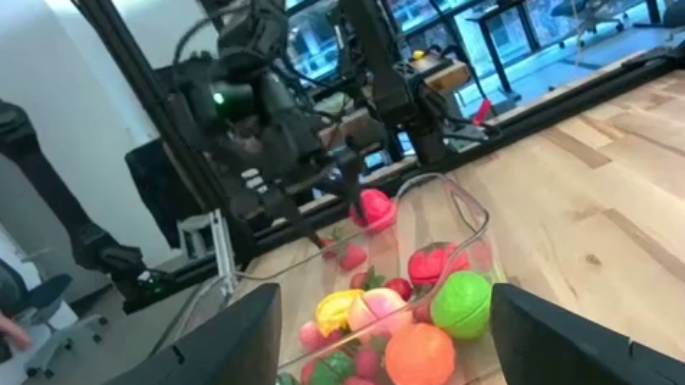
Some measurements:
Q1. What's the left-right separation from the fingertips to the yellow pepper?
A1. For the yellow pepper: 2.8 cm to the left.

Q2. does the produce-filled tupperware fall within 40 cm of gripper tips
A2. yes

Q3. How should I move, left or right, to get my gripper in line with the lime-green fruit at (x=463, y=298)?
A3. Right, that's it.

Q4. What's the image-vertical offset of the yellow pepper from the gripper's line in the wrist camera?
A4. Roughly 14.0 cm down.

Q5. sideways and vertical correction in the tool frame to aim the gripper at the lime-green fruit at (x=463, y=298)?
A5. Go 6.0 cm to the right and 9.6 cm down.

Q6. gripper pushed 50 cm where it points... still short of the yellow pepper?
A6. no

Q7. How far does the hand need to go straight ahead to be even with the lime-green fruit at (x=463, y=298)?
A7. 17.1 cm ahead.

